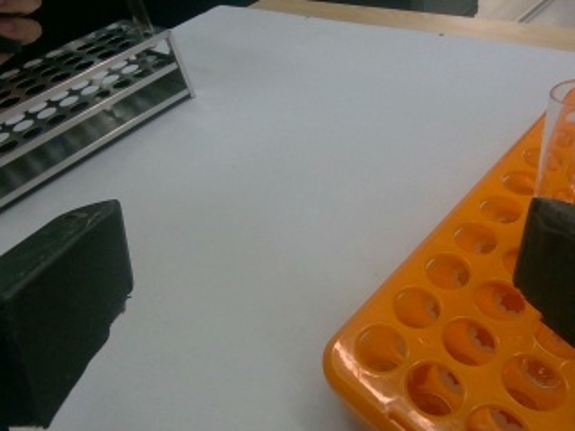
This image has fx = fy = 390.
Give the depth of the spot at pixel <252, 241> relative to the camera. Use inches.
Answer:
Around 10.3 in
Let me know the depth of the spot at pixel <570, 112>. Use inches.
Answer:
Around 4.8 in
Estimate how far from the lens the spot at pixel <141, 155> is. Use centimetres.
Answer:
Around 36.5 cm
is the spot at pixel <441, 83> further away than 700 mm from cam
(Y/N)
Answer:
N
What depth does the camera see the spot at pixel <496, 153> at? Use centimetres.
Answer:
Around 27.7 cm
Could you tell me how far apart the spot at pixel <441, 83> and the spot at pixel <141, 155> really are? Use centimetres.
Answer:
Around 28.5 cm
